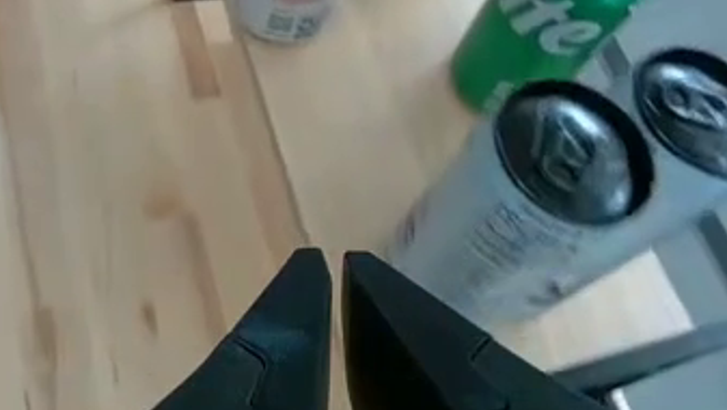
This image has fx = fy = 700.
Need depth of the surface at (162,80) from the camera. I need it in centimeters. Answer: 54.1 centimeters
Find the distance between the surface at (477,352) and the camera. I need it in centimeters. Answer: 7.4 centimeters
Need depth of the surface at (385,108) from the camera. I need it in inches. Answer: 16.1 inches
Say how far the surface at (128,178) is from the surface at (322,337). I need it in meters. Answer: 0.454 meters
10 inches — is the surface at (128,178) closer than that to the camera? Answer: no
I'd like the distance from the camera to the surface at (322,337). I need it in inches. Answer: 3.0 inches
